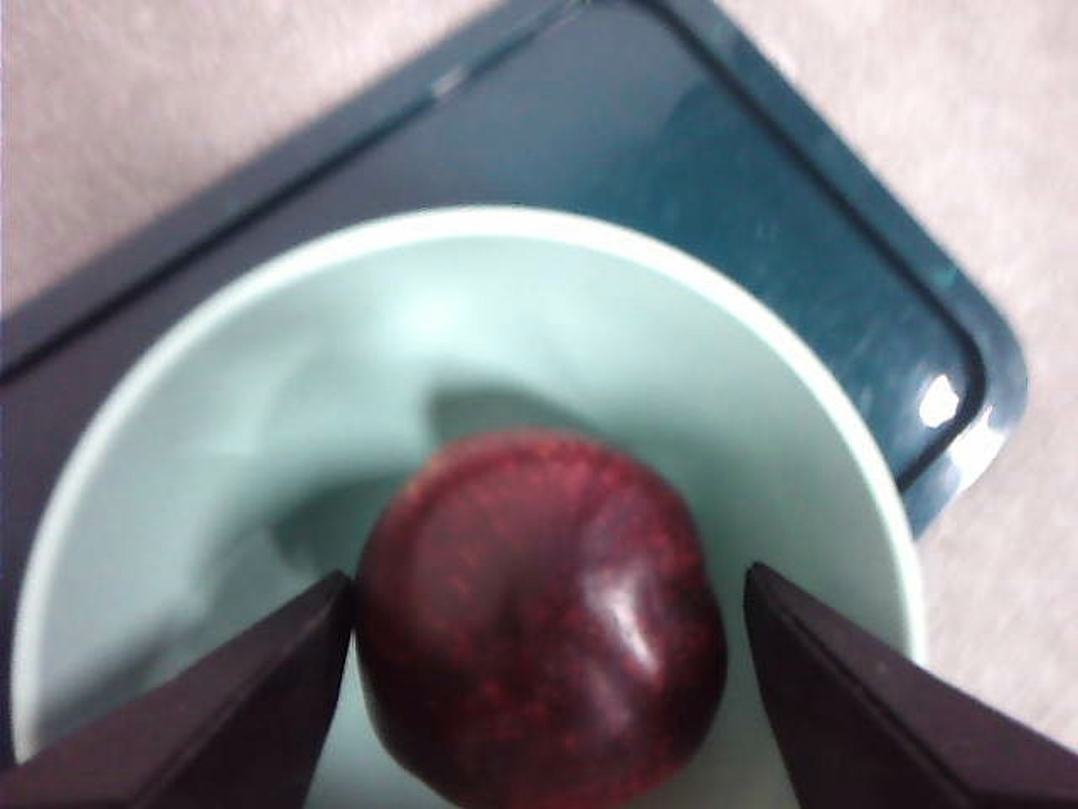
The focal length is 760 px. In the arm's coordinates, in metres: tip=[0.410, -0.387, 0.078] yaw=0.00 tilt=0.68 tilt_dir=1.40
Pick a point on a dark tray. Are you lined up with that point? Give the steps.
Dark tray: pixel (758, 169)
Spot straight below the gripper: (558, 589)
Error right in the picture ≈ 0.057 m
Error up in the picture ≈ 0.109 m
Picture right, in the arm's axes = (cos(yaw), sin(yaw)) = (cos(0.00), sin(0.00)) = (1.000, 0.000)
Picture up, in the arm's axes = (-sin(yaw), cos(yaw)) = (0.000, 1.000)
Move = error right × picture right + error up × picture up = 0.057 × (1.000, 0.000) + 0.109 × (0.000, 1.000) = (0.057, 0.109) m
New position = tip + move = (0.410, -0.387) + (0.057, 0.109) = (0.467, -0.278) m
Distance to move = √(0.057² + 0.109²) = 0.123 m
Lined up (within 0.02 m)? 0.123 ≥ 0.02, so no
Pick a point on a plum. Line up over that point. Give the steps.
Plum: pixel (539, 626)
Spot straight below the gripper: (558, 589)
Error right in the picture ≈ -0.007 m
Error up in the picture ≈ -0.007 m
Picture right, in the arm's axes = (cos(yaw), sin(yaw)) = (cos(0.00), sin(0.00)) = (1.000, 0.000)
Picture up, in the arm's axes = (-sin(yaw), cos(yaw)) = (0.000, 1.000)
Move = error right × picture right + error up × picture up = -0.007 × (1.000, 0.000) + (-0.007) × (0.000, 1.000) = (-0.007, -0.007) m
New position = tip + move = (0.410, -0.387) + (-0.007, -0.007) = (0.403, -0.394) m
Distance to move = √((-0.007)² + (-0.007)²) = 0.010 m
Already lined up (within 0.02 m)? 0.010 < 0.02, so yes
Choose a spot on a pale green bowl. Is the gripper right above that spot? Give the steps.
Pale green bowl: pixel (506, 230)
Spot straight below the gripper: (558, 589)
Error right in the picture ≈ -0.011 m
Error up in the picture ≈ 0.053 m
Picture right, in the arm's axes = (cos(yaw), sin(yaw)) = (cos(0.00), sin(0.00)) = (1.000, 0.000)
Picture up, in the arm's axes = (-sin(yaw), cos(yaw)) = (0.000, 1.000)
Move = error right × picture right + error up × picture up = -0.011 × (1.000, 0.000) + 0.053 × (0.000, 1.000) = (-0.011, 0.053) m
New position = tip + move = (0.410, -0.387) + (-0.011, 0.053) = (0.399, -0.334) m
Distance to move = √((-0.011)² + 0.053²) = 0.054 m
Lined up (within 0.02 m)? 0.054 ≥ 0.02, so no
